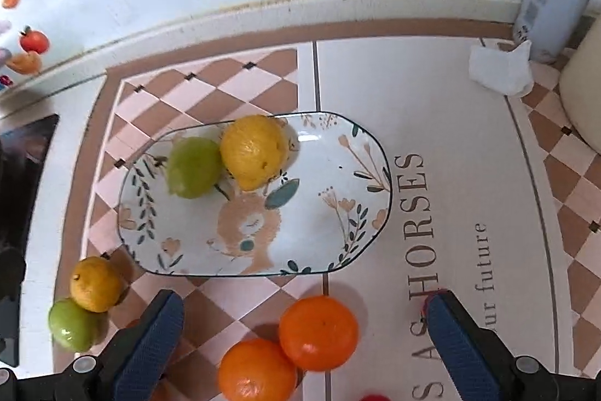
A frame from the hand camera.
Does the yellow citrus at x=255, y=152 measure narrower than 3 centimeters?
No
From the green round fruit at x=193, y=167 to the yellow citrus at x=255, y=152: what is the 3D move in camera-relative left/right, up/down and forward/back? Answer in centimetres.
5.9 centimeters right, 1.1 centimeters up and 1.3 centimeters back
